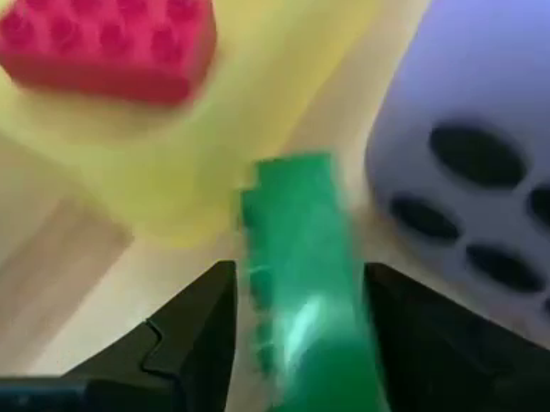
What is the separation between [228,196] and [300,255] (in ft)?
0.131

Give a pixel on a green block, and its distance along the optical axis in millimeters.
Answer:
(299, 294), 91 millimeters

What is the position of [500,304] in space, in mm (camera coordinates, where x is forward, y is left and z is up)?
(117, -57, -25)

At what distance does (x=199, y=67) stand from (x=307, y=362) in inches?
3.90

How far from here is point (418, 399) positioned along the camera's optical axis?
78mm

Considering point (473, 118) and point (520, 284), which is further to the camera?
point (520, 284)

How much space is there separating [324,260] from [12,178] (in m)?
0.105

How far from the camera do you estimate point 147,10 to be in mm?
140

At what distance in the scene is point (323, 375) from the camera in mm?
84

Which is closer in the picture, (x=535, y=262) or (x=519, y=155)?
(x=519, y=155)

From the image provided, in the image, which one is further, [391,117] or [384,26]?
[384,26]

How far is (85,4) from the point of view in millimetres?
141

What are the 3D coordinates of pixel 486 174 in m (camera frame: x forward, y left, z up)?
(0.081, -0.037, 0.006)

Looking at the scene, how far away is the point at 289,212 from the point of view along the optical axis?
0.327ft

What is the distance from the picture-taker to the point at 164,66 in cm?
13.4

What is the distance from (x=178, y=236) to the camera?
0.425ft

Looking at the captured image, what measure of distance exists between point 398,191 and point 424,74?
3.1cm

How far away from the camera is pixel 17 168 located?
0.467 ft
